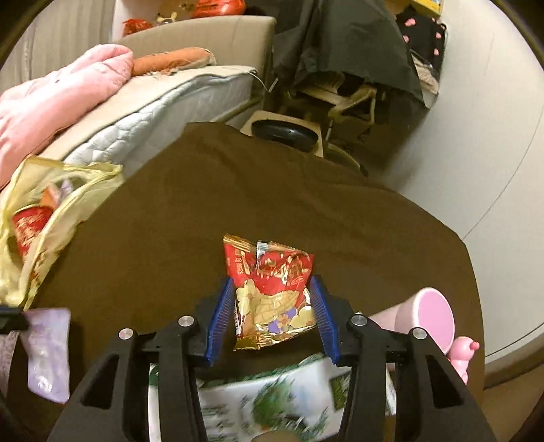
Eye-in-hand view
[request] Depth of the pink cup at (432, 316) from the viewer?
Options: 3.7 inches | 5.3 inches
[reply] 3.7 inches
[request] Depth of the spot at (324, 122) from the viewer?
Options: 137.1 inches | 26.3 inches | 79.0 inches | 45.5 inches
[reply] 45.5 inches
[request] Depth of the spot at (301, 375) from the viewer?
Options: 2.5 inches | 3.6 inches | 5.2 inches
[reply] 3.6 inches
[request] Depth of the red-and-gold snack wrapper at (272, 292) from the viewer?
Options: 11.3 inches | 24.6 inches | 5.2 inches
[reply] 5.2 inches
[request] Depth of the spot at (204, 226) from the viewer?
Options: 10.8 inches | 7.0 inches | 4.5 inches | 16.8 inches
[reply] 7.0 inches
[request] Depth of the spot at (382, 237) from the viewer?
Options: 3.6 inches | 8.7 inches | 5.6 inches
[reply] 8.7 inches
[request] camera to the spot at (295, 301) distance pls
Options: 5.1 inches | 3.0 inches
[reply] 5.1 inches
